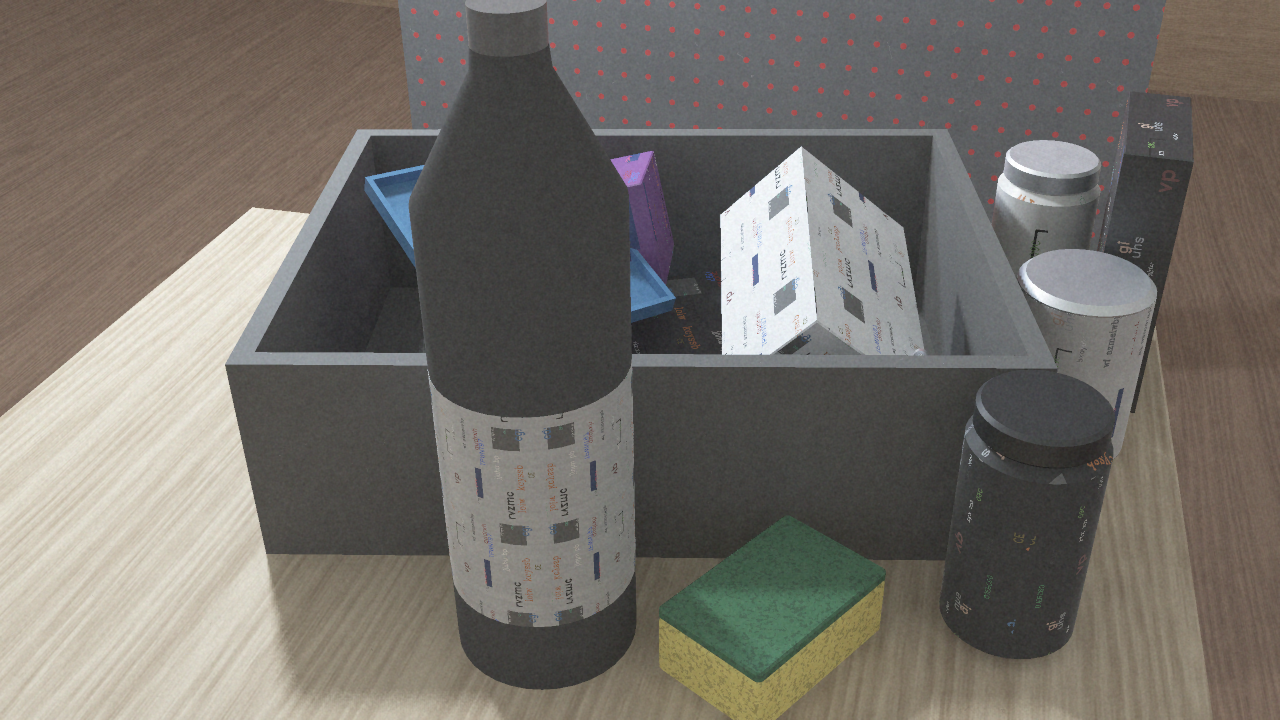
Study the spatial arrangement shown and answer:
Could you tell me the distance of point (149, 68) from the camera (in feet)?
11.763

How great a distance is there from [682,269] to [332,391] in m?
0.347

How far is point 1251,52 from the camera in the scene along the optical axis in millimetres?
3221

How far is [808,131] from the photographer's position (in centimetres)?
86.1

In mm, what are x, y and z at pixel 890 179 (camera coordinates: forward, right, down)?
(870, 170, -123)

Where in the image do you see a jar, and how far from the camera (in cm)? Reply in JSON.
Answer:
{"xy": [1026, 512], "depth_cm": 55.9}

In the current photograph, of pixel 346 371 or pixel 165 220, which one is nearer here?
pixel 346 371

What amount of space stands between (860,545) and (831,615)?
0.303 feet

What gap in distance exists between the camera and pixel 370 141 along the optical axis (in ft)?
2.832

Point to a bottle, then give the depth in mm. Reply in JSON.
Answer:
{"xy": [529, 361], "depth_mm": 503}

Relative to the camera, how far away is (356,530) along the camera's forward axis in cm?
67.3

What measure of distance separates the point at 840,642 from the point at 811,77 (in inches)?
29.25

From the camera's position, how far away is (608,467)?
54.9 cm

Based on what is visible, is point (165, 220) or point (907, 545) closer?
point (907, 545)

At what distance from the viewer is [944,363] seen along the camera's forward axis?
2.011 feet

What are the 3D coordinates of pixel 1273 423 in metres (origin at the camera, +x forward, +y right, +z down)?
(2.069, 1.025, 0.103)

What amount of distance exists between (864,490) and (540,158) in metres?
0.271

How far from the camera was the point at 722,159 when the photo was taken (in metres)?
0.866

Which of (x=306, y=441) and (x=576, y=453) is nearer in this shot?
(x=576, y=453)
